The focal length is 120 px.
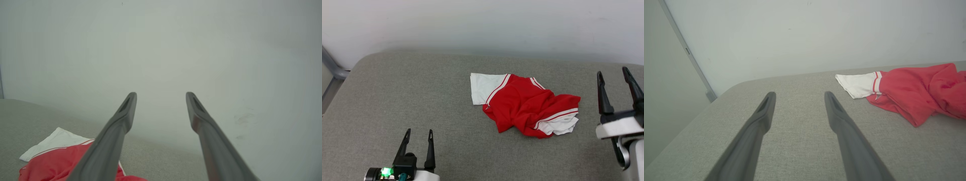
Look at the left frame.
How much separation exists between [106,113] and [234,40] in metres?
0.699

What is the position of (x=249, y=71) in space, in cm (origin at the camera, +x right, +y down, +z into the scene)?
(37.7, -7.1, 51.0)

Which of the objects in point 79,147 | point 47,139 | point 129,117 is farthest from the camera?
point 47,139

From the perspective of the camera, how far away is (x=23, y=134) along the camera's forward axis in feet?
1.095

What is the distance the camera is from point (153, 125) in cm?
62.8

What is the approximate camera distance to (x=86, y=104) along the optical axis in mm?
666

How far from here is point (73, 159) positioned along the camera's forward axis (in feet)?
0.818

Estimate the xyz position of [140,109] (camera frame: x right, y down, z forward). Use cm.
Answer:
(-10.1, 10.4, 62.1)

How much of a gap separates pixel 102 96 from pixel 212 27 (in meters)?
0.609

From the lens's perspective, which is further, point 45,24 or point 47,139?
point 45,24

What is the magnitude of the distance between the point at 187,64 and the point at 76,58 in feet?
1.827

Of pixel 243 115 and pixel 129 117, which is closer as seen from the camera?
pixel 129 117

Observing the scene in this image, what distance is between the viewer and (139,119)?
632 millimetres

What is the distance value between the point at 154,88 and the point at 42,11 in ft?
2.348

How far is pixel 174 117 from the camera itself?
23.69 inches

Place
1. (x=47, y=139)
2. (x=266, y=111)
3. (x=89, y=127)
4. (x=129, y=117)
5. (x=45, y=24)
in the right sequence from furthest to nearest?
(x=45, y=24) → (x=266, y=111) → (x=89, y=127) → (x=47, y=139) → (x=129, y=117)

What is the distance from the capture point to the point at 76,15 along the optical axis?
584 mm

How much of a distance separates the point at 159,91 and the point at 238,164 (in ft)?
1.757

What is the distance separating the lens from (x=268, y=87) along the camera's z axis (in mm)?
509

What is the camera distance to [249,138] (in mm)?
563

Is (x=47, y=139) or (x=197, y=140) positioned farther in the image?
(x=197, y=140)

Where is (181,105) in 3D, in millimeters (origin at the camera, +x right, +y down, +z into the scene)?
(102, 78, 583)
